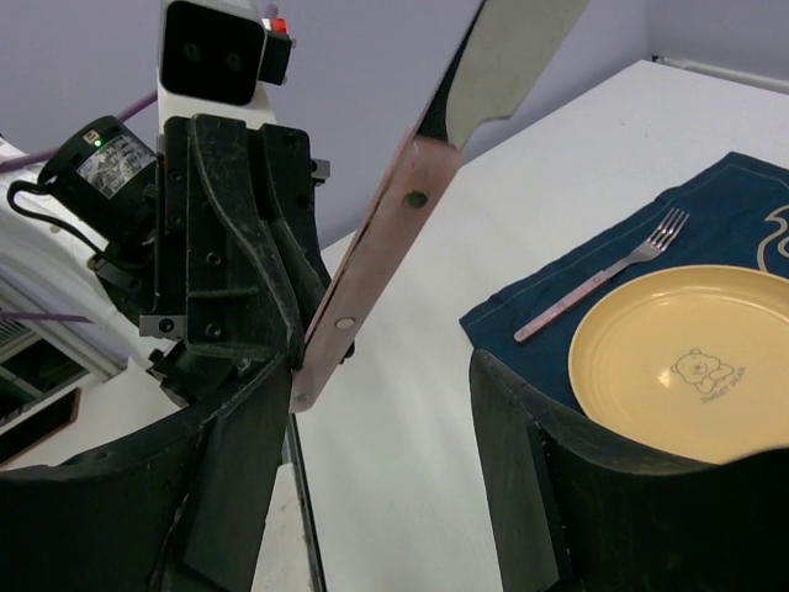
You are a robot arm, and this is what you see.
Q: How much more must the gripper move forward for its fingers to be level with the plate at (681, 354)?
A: Around 14.2cm.
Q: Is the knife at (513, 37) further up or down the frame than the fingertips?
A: Up.
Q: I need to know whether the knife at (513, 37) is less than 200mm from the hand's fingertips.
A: Yes.
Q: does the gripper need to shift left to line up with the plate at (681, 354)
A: No.
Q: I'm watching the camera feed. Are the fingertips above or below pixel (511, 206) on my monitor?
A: Below.
